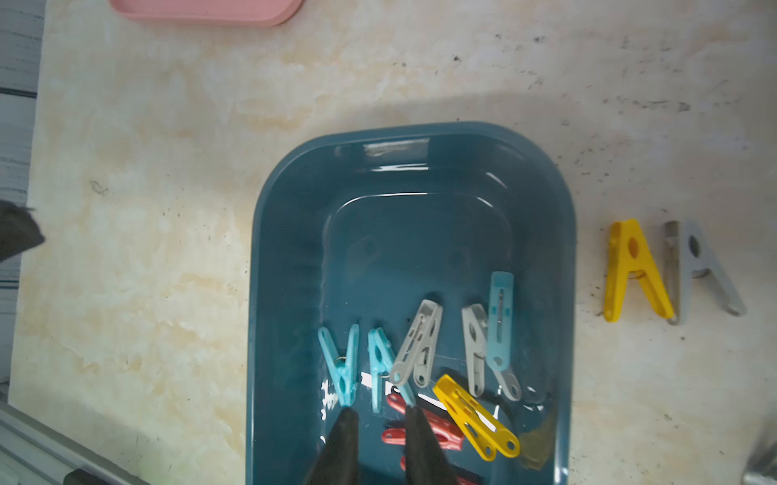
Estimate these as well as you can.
| TCP lateral offset to the light blue clothespin at column 378, row 361 (inches; use signs: + is left) | +0.2 |
| claw alignment to the yellow clothespin at column 632, row 268 (inches; count left and up as positive) | [-5.5, +0.5] |
| the yellow clothespin at column 632, row 268 forward separation from the gripper tips along the approach axis (inches) | 2.8 |
